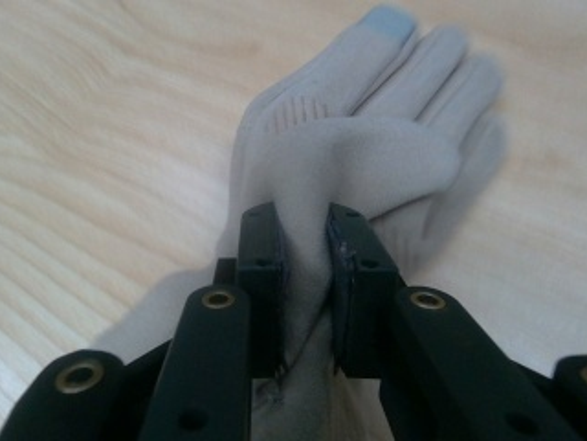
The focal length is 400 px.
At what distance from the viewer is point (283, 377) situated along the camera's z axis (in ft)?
0.27

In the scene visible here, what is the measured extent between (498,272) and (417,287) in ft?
0.21

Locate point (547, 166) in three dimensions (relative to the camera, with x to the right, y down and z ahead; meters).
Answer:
(0.086, -0.019, 0.143)

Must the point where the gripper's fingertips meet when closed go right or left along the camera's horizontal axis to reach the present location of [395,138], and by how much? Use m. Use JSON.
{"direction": "right", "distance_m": 0.027}

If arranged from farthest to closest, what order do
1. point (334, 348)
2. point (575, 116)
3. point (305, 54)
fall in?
point (305, 54) > point (575, 116) > point (334, 348)

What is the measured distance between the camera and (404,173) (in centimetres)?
10.4

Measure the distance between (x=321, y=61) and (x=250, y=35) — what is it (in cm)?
5.6

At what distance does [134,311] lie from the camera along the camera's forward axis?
0.12 m

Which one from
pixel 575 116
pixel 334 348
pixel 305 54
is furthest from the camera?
pixel 305 54

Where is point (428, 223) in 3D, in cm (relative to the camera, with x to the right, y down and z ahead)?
(3.6, 0.1, 11.1)

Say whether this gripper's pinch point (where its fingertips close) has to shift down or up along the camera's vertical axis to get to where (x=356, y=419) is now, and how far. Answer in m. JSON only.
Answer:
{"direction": "down", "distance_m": 0.042}

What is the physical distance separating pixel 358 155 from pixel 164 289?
2.86 inches

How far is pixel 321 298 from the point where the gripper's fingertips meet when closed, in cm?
2.7

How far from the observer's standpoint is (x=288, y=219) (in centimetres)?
9.6

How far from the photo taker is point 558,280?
12.3cm

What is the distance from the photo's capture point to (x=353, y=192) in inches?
4.09

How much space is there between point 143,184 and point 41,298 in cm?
5.2

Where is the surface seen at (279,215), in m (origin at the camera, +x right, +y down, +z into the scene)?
(-0.004, -0.001, 0.097)

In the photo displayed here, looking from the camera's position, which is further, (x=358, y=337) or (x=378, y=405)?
(x=378, y=405)

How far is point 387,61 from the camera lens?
139 millimetres

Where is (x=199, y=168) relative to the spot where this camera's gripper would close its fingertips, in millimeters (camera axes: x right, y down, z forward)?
(-35, -26, 35)

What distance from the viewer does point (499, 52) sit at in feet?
0.56

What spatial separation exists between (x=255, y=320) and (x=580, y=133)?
0.14 metres

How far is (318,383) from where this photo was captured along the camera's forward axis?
8.3 cm

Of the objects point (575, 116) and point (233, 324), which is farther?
point (575, 116)

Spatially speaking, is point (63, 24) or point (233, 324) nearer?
point (233, 324)

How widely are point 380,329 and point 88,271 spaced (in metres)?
0.10
